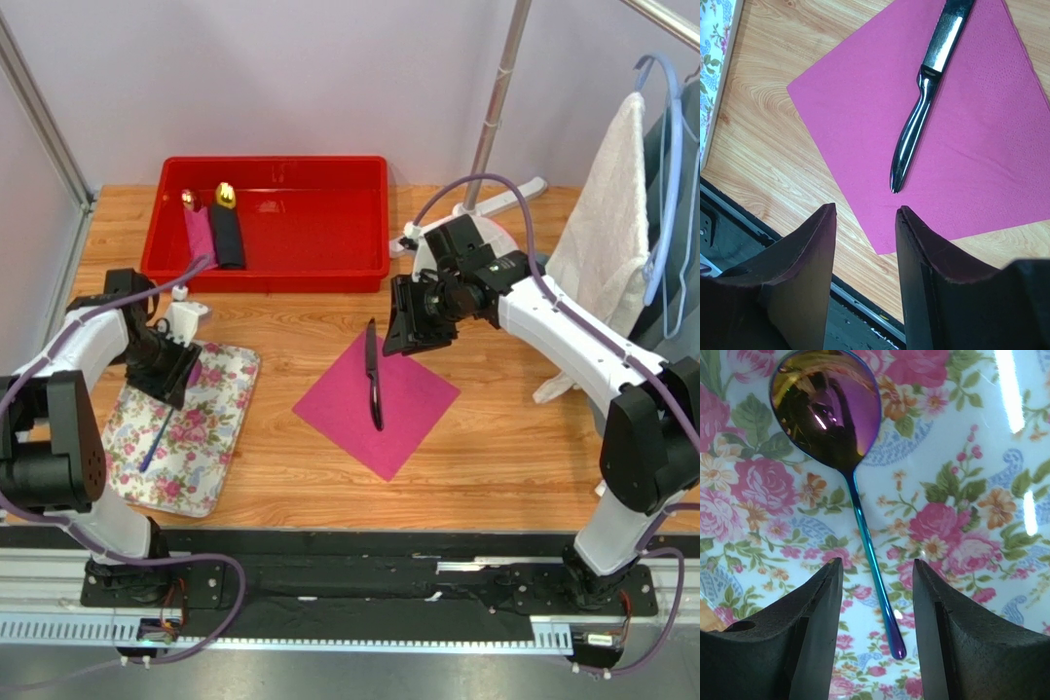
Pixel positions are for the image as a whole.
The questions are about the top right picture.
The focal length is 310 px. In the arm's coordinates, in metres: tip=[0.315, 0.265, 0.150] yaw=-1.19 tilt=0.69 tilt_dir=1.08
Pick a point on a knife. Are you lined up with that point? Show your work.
Knife: at (923, 95)
Spot straight below the gripper: (940, 141)
Error right in the picture ≈ -0.015 m
Error up in the picture ≈ 0.037 m
Picture right, in the arm's axes = (cos(yaw), sin(yaw)) = (cos(-1.19), sin(-1.19)) = (0.372, -0.928)
Picture up, in the arm's axes = (-sin(yaw), cos(yaw)) = (0.928, 0.372)
Move = error right × picture right + error up × picture up = -0.015 × (0.372, -0.928) + 0.037 × (0.928, 0.372) = (0.029, 0.028) m
Target = tip + move = (0.315, 0.265) + (0.029, 0.028) = (0.344, 0.293) m
Distance to move = √(0.029² + 0.028²) = 0.040 m
Lined up (within 0.02 m)? 0.040 ≥ 0.02, so no
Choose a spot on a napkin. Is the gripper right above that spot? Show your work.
Napkin: at (1011, 146)
Spot straight below the gripper: (940, 141)
Error right in the picture ≈ 0.053 m
Error up in the picture ≈ 0.004 m
Picture right, in the arm's axes = (cos(yaw), sin(yaw)) = (cos(-1.19), sin(-1.19)) = (0.372, -0.928)
Picture up, in the arm's axes = (-sin(yaw), cos(yaw)) = (0.928, 0.372)
Move = error right × picture right + error up × picture up = 0.053 × (0.372, -0.928) + 0.004 × (0.928, 0.372) = (0.023, -0.048) m
Target = tip + move = (0.315, 0.265) + (0.023, -0.048) = (0.338, 0.217) m
Distance to move = √(0.023² + (-0.048)²) = 0.053 m
Lined up (within 0.02 m)? 0.053 ≥ 0.02, so no
